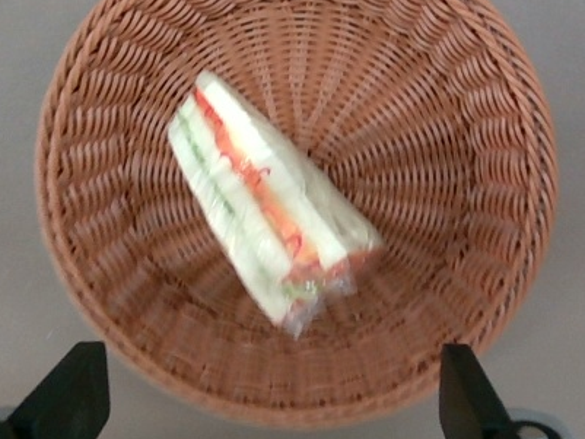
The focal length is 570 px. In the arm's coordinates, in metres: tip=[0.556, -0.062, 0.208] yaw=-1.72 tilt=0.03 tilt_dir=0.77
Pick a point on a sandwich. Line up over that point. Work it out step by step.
Sandwich: pixel (266, 200)
Spot straight below the gripper: (296, 260)
Error right in the image ≈ -0.015 m
Error up in the image ≈ 0.022 m
Image right, in the arm's axes = (cos(yaw), sin(yaw)) = (cos(-1.72), sin(-1.72)) = (-0.149, -0.989)
Image up, in the arm's axes = (-sin(yaw), cos(yaw)) = (0.989, -0.149)
Move = error right · image right + error up · image up = -0.015 · (-0.149, -0.989) + 0.022 · (0.989, -0.149) = (0.024, 0.012) m
Target = tip + move = (0.556, -0.062) + (0.024, 0.012) = (0.580, -0.050) m
Length of the move = √(0.024² + 0.012²) = 0.027 m
Lined up already (within 0.02 m)? 0.027 ≥ 0.02, so no
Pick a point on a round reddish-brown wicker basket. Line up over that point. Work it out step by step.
Round reddish-brown wicker basket: pixel (463, 76)
Spot straight below the gripper: (296, 260)
Error right in the image ≈ 0.094 m
Error up in the image ≈ 0.081 m
Image right, in the arm's axes = (cos(yaw), sin(yaw)) = (cos(-1.72), sin(-1.72)) = (-0.149, -0.989)
Image up, in the arm's axes = (-sin(yaw), cos(yaw)) = (0.989, -0.149)
Move = error right · image right + error up · image up = 0.094 · (-0.149, -0.989) + 0.081 · (0.989, -0.149) = (0.066, -0.105) m
Target = tip + move = (0.556, -0.062) + (0.066, -0.105) = (0.622, -0.167) m
Length of the move = √(0.066² + (-0.105)²) = 0.124 m
Lined up already (within 0.02 m)? 0.124 ≥ 0.02, so no
